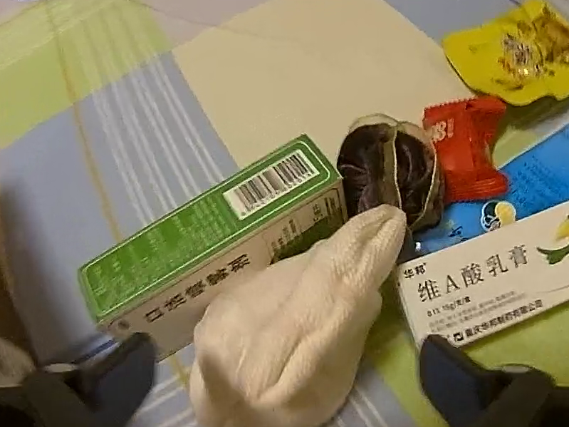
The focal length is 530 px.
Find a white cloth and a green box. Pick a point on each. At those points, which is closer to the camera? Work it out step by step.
White cloth: at (279, 345), depth ≈ 15.6 cm
Green box: at (157, 280), depth ≈ 19.5 cm
Comparison: 15.6 < 19.5
Answer: white cloth
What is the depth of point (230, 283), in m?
0.217
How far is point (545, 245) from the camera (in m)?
0.193
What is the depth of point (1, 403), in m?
0.081
